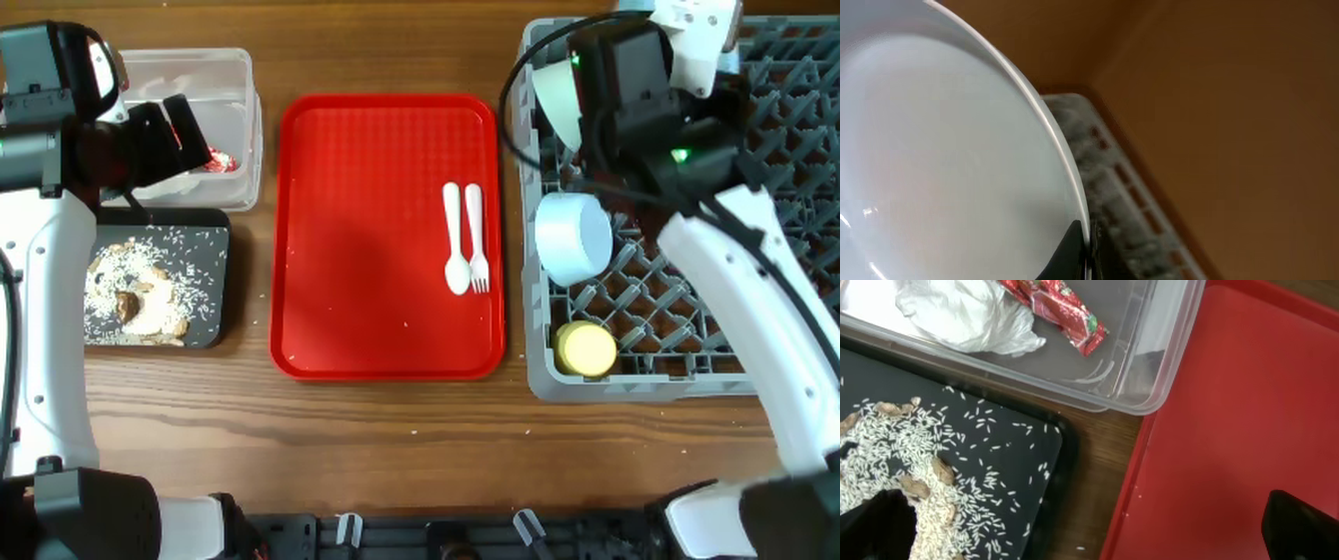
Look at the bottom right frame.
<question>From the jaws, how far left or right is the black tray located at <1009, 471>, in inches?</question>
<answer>Left 2.7 in.</answer>
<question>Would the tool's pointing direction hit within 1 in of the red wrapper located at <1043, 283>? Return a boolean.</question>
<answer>False</answer>
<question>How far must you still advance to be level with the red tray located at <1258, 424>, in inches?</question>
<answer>9.1 in.</answer>
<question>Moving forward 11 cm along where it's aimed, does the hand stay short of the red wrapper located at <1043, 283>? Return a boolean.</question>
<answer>True</answer>
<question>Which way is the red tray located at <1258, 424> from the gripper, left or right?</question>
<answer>Right.</answer>
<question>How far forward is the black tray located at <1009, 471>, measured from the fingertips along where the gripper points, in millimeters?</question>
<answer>178 mm.</answer>
